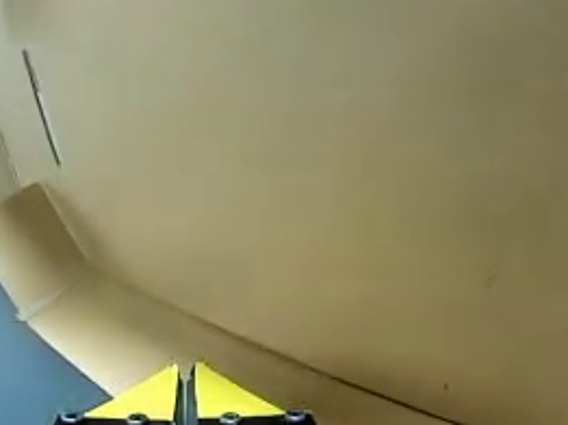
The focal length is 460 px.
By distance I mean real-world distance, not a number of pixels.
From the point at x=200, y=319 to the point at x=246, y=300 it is twenty-six millimetres.
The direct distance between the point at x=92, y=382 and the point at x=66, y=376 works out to ten millimetres.
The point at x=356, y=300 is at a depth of one hundred millimetres.
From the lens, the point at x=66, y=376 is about one hundred twenty millimetres away.
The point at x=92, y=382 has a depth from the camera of one hundred nineteen millimetres.
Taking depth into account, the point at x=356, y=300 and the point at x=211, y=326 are fifty-seven millimetres apart.
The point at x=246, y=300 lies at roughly one hundred twenty-three millimetres from the camera.
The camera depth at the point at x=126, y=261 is one hundred fifty-two millimetres.
